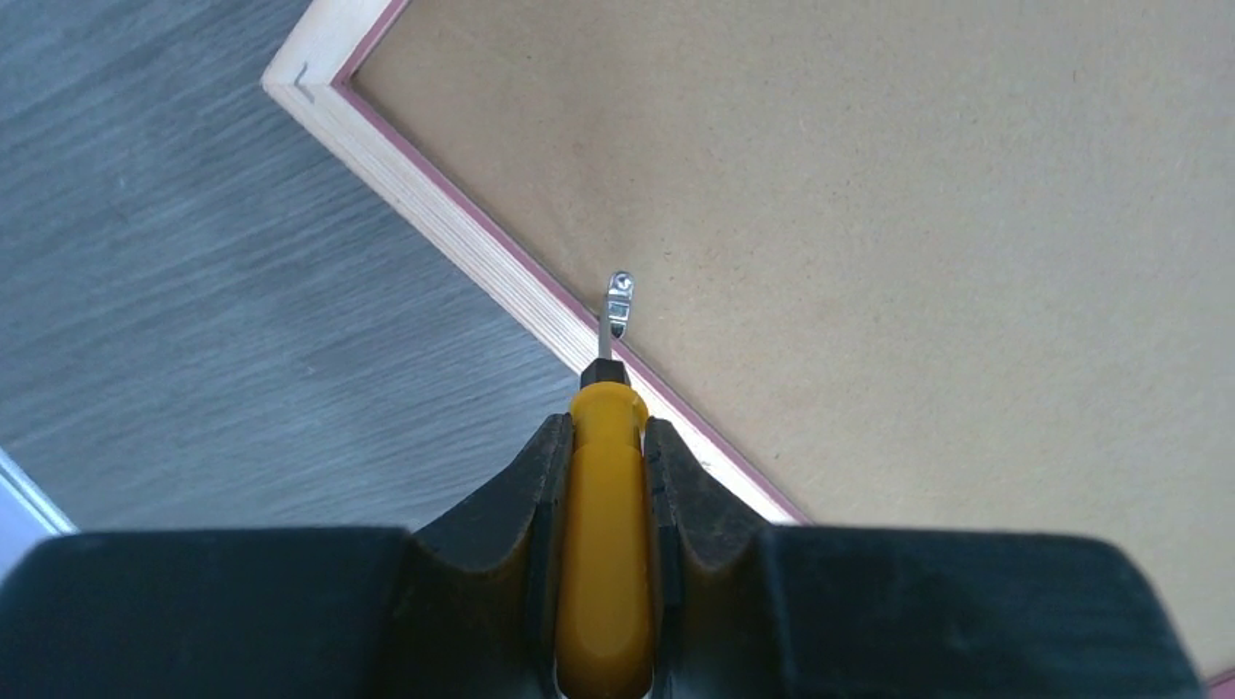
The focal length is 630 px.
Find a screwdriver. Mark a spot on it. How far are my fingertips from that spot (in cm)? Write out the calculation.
Where the fingertips would meet: at (606, 429), depth ≈ 14.9 cm
Screwdriver: at (606, 637), depth ≈ 8.2 cm
Ahead = object depth - fingertip depth = 8.2 - 14.9 = -6.7 cm
Right of the fingertips ≈ 0.1 cm
Down from the fingertips ≈ 1.9 cm
Straight-line distance = √(ahead² + right² + down²) = √((-6.7)² + 0.1² + 1.9²) = 7.0 cm
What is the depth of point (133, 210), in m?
0.21
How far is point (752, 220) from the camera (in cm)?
19.7
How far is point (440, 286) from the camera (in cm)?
21.8
